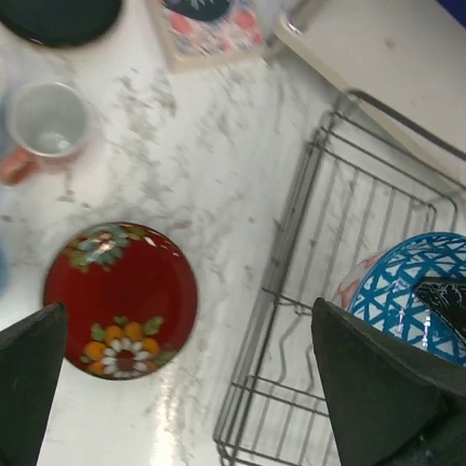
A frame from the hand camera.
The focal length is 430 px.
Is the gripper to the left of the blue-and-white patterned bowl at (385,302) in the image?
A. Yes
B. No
A. Yes

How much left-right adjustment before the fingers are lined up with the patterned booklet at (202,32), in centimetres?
1.3 centimetres to the right.

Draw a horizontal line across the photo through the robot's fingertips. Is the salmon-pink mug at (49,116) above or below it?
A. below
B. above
B. above

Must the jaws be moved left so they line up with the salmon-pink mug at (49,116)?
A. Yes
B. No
A. Yes

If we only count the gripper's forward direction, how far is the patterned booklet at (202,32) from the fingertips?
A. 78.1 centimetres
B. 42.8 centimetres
B. 42.8 centimetres

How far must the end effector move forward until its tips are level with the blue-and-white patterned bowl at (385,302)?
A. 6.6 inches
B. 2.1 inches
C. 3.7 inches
B. 2.1 inches

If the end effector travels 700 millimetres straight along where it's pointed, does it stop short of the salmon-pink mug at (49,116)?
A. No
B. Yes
A. No

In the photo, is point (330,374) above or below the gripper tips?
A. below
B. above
A. below

